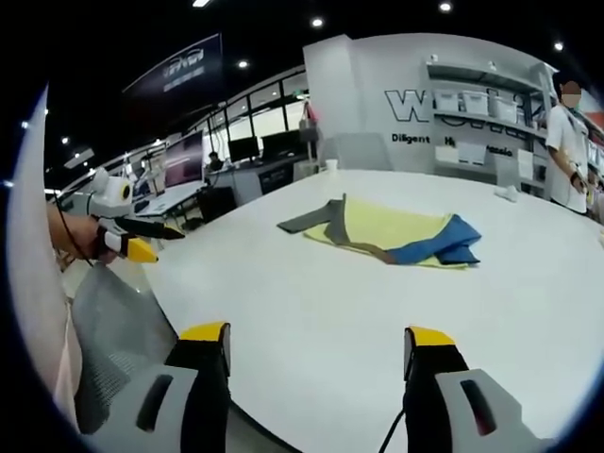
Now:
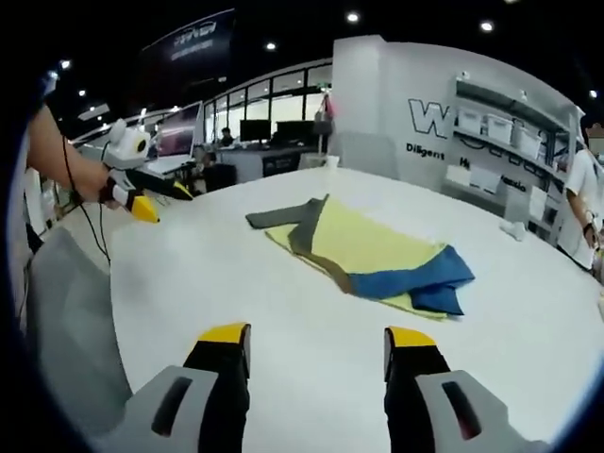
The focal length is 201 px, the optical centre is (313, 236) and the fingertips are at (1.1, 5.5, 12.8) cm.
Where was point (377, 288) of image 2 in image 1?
[410, 256]
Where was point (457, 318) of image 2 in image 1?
[475, 265]
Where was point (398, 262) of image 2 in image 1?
[420, 235]
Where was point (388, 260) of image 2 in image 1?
[412, 235]
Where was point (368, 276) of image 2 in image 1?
[401, 249]
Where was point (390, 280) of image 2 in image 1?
[418, 248]
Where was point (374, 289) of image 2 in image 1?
[408, 257]
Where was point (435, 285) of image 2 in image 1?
[453, 245]
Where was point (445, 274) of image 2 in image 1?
[458, 236]
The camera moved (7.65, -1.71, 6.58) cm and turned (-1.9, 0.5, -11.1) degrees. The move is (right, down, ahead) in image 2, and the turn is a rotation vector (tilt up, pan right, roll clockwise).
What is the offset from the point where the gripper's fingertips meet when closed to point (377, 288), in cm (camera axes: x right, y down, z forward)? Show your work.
Match in image 1: (410, 256)
Lens distortion: too large to triangulate
Depth ≈ 27.8 cm
Right of the camera ≈ 9.3 cm
Down from the camera ≈ 7.6 cm
From the fingertips = (right, down, depth) − fingertips = (9.3, 7.6, 27.8) − (1.1, 5.5, 12.8) = (8.2, 2.1, 15.0) cm
If I closed now, would that point be between the fingertips? no
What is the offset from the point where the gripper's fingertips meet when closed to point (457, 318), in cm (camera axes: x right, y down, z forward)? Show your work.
Match in image 1: (475, 265)
Lens distortion: large, but it mostly cancels out here
Without the rotation = (475, 265) rotated by (1.9, -0.5, 11.1) degrees = (463, 288)
Parallax in y = 288 − 318 = -30 px
Pixels from centre = 288 − 236 = 52 px
Depth = (focal length × move down − pixels from centre × move ahead) ÷ parallax = (201 × (-1.71) − 52 × 6.58) ÷ (-30) = (-343.71 − 342.16) ÷ (-30) = -685.87 ÷ (-30) = 22.9 cm
Right of the camera ≈ 22.0 cm
Down from the camera ≈ 12.5 cm
From the fingertips = (right, down, depth) − fingertips = (22.0, 12.5, 22.9) − (1.1, 5.5, 12.8) = (20.9, 7.0, 10.1) cm
If I closed now, would that point be between the fingertips? no
